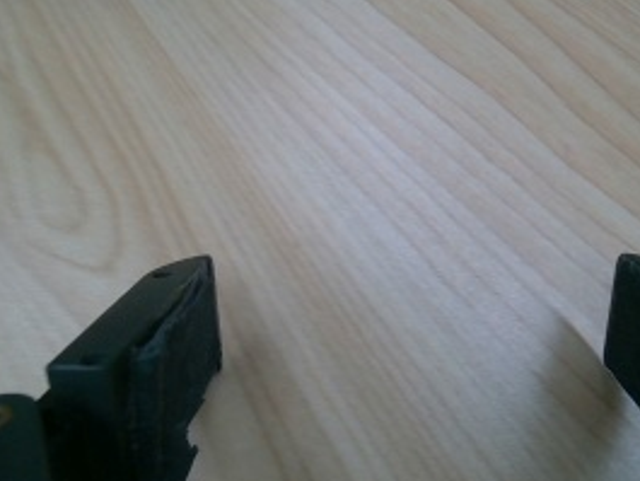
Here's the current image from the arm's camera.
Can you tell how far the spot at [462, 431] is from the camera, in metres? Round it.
It's roughly 0.10m from the lens.
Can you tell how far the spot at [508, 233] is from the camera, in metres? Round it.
It's roughly 0.11m from the lens.
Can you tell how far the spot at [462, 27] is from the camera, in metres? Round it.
It's roughly 0.14m from the lens.
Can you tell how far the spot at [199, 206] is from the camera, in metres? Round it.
It's roughly 0.12m from the lens.
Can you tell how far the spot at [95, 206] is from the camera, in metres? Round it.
It's roughly 0.12m from the lens.
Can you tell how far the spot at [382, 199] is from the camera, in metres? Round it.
It's roughly 0.12m from the lens.
